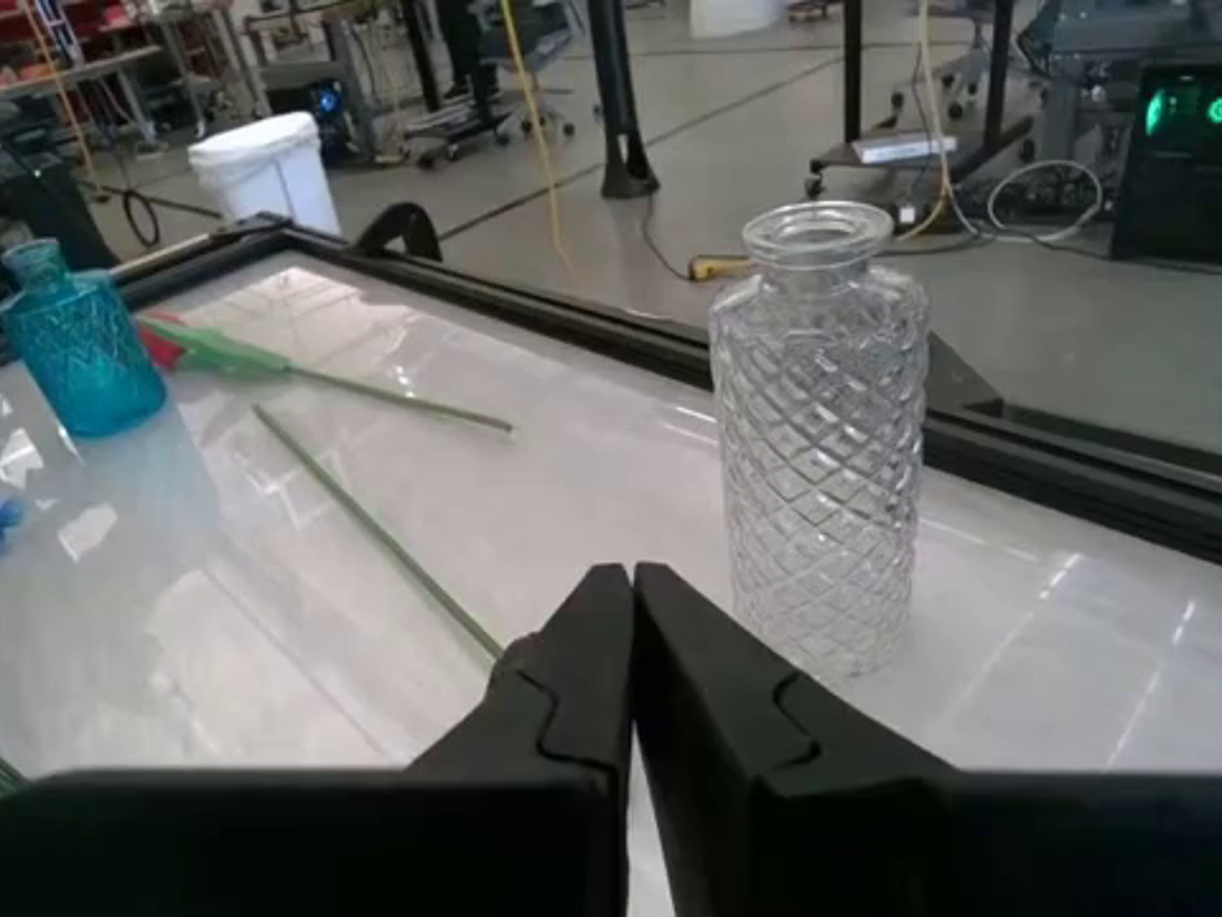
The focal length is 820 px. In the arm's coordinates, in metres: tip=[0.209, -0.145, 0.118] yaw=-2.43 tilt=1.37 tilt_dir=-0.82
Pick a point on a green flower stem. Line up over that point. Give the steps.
Green flower stem: pixel (276, 429)
Where the gripper would land: below the picture
Gap right in the picture ~ -0.191 m
Gap up in the picture ~ 0.313 m
Picture right, in the arm's axes = (cos(yaw), sin(yaw)) = (cos(-2.43), sin(-2.43)) = (-0.757, -0.653)
Picture up, in the arm's axes = (-sin(yaw), cos(yaw)) = (0.653, -0.757)
Move = gap right * picture right + gap up * picture up = -0.191 * (-0.757, -0.653) + 0.313 * (0.653, -0.757) = (0.349, -0.112) m
New position = tip + move = (0.209, -0.145) + (0.349, -0.112) = (0.558, -0.257) m
Distance to move = sqrt(0.349**2 + (-0.112)**2) = 0.367 m
Lined up before moving (within 0.02 m)? 0.367 >= 0.02, so no
